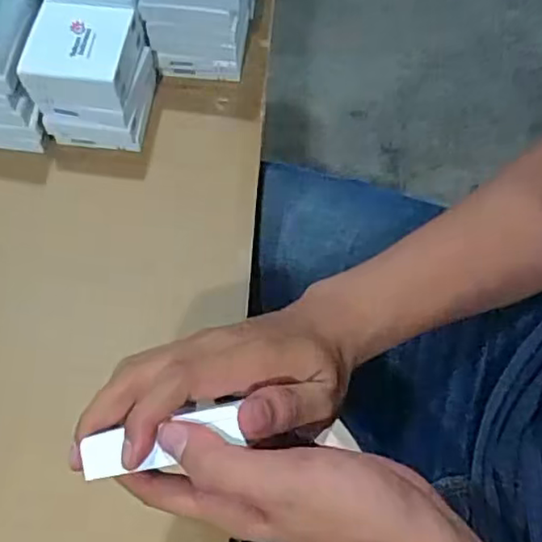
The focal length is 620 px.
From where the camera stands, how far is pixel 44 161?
0.590 meters

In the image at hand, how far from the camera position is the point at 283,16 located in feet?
5.361

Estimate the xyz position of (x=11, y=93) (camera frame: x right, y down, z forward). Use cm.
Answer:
(-22.2, -15.2, 50.8)

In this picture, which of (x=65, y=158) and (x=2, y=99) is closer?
(x=2, y=99)

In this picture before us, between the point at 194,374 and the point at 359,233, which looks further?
the point at 359,233

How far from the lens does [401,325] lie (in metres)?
0.395

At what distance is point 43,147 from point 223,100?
0.612 feet

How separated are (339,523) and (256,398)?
6.3 centimetres

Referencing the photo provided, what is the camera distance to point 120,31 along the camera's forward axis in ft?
1.686

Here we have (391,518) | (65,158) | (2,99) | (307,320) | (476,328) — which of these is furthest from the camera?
(65,158)

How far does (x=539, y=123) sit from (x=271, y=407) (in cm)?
146.0

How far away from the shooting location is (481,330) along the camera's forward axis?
453mm

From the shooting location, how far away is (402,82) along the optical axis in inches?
64.36

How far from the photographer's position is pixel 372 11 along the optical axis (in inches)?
66.79

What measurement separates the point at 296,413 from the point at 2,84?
1.263 ft

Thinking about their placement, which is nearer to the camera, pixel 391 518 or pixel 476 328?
pixel 391 518

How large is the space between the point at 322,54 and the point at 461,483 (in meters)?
1.410

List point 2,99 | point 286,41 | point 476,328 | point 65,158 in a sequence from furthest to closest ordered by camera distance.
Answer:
point 286,41 → point 65,158 → point 2,99 → point 476,328

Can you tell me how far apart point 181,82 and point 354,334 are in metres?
0.367

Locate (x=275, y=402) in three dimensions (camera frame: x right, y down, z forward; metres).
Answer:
(0.002, 0.061, 0.291)

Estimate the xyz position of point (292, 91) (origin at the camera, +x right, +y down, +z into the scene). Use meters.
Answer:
(0.055, -0.465, 1.596)

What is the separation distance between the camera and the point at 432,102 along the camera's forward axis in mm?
1645

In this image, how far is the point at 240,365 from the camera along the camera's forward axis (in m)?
0.303
